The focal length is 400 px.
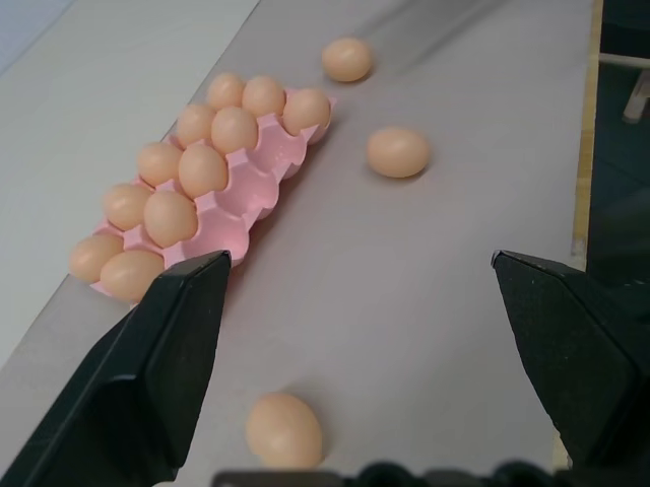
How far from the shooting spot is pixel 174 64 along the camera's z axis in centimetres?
47.6

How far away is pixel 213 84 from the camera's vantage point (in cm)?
36.2

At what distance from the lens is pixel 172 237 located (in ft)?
0.959

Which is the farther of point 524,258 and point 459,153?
point 459,153

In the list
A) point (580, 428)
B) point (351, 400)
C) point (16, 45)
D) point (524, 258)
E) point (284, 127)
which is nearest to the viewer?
point (580, 428)

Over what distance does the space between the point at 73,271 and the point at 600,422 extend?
32.8 centimetres

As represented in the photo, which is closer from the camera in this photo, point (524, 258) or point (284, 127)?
point (524, 258)

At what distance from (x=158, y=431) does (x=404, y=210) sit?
25.1 cm

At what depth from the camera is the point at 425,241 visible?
27.7 cm

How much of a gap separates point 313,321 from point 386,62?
262 millimetres

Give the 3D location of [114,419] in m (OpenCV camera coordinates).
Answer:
(-0.031, 0.026, 0.059)

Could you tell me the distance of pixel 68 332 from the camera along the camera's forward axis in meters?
0.315

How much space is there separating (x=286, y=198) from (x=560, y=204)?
0.656 feet

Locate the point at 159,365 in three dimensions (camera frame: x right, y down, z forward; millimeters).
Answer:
(-26, 19, 62)

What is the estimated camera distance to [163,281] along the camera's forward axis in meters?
0.075

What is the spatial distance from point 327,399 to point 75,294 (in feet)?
0.770

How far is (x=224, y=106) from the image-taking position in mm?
359

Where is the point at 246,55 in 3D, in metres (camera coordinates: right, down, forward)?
(-0.089, -0.215, 0.448)

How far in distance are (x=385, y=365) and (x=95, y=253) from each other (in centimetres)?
22.3

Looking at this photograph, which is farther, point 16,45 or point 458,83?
point 16,45

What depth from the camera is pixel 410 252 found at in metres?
0.276

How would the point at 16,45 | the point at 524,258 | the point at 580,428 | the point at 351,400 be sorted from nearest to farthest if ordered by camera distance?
the point at 580,428 → the point at 524,258 → the point at 351,400 → the point at 16,45

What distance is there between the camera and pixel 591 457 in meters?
0.067
